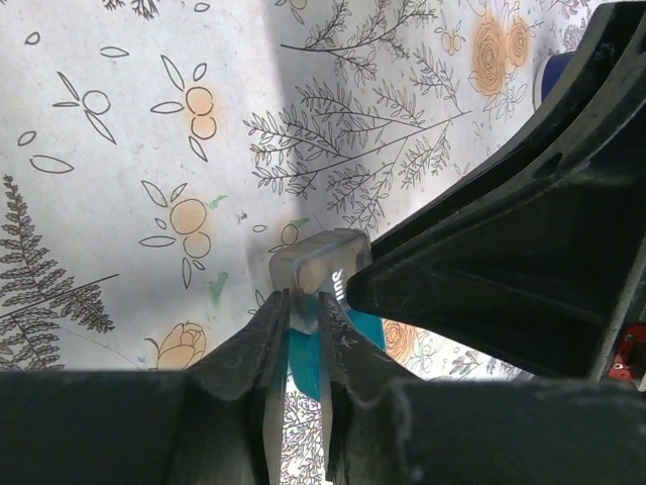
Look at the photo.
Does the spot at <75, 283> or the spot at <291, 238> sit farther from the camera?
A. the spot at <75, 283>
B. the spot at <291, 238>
B
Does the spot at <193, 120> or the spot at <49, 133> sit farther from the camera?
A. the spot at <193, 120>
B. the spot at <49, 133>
A
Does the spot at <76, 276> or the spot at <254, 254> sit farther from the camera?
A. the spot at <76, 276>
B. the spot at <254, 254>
B
